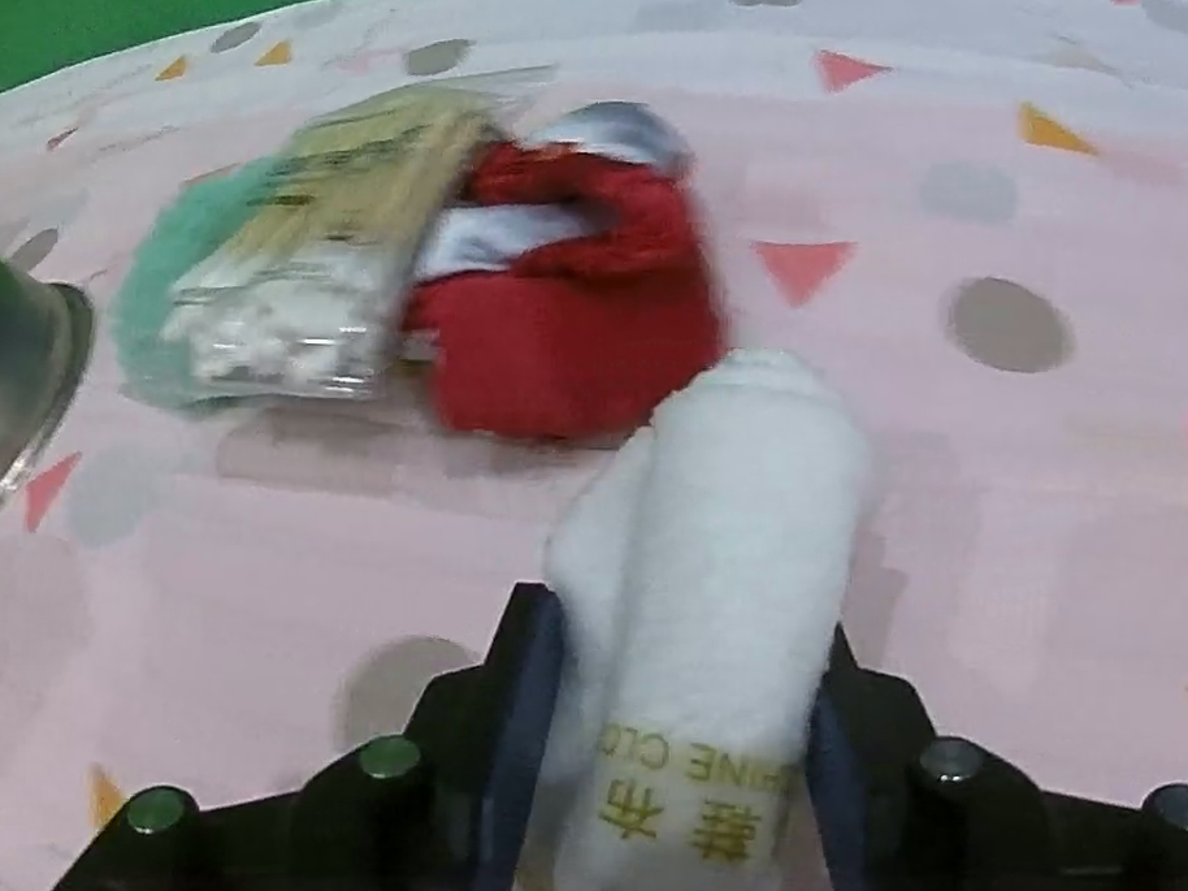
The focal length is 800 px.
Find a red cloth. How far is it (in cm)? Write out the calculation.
Pixel: (568, 342)
Endpoints: (422, 286), (715, 301)
Span in the image = √((715 - 422)² + (301 - 286)²) = 293 px
True span ≈ 6.1 cm
Distance from the camera = focal length · true span / span in the image = 800 · 6.1 / 293 = 16.7 cm
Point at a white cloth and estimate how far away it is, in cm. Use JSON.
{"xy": [698, 565], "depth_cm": 9.0}
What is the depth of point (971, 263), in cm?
19.3
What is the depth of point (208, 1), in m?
0.39
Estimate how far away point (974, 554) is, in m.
0.14
